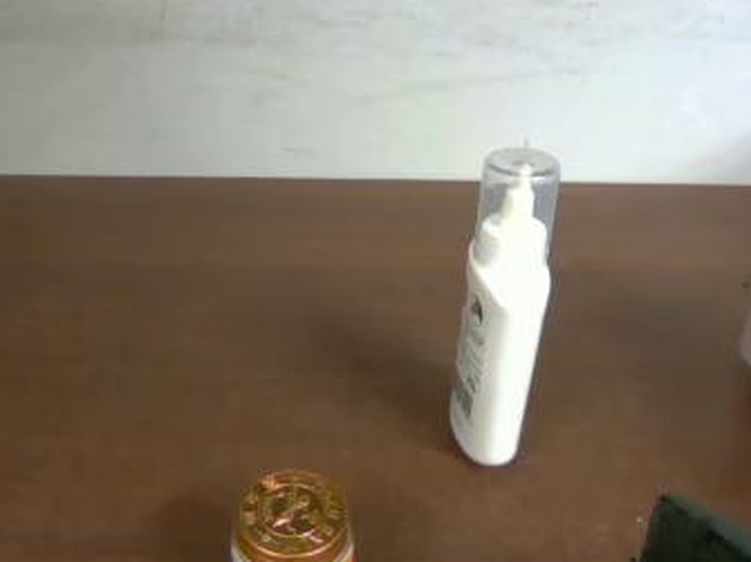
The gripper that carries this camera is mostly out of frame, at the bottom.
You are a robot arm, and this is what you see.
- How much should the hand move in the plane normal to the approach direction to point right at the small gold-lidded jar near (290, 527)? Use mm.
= left: 3 / down: 117
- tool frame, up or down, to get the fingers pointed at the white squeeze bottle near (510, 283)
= down
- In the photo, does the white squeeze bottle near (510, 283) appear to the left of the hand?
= No
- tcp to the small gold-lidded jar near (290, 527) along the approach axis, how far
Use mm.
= 120
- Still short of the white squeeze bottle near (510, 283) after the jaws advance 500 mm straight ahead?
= No
